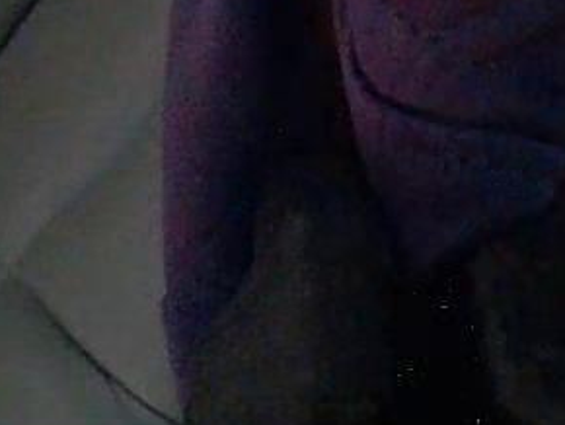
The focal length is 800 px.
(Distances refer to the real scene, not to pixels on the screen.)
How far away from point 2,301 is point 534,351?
0.61 metres

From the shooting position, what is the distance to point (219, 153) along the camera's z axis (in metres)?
0.09

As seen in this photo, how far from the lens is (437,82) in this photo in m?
0.06

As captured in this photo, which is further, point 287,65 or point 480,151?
point 287,65

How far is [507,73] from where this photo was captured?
60mm

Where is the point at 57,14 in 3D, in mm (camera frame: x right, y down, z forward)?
(-223, -198, 789)

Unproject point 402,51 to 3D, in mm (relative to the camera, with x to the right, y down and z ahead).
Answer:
(10, -13, 63)

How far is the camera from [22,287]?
24.32 inches

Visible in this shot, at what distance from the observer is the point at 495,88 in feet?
0.20

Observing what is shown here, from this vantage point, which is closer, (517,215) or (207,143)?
(517,215)

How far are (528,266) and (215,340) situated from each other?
0.089ft

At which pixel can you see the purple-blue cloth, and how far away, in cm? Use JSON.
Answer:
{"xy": [530, 2], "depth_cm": 5.5}

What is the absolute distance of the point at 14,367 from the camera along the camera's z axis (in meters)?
0.57

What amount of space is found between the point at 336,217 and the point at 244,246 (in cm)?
2.3

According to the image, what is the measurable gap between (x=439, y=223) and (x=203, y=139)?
0.107 ft

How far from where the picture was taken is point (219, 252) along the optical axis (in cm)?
9.2

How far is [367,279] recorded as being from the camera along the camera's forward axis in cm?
6.4
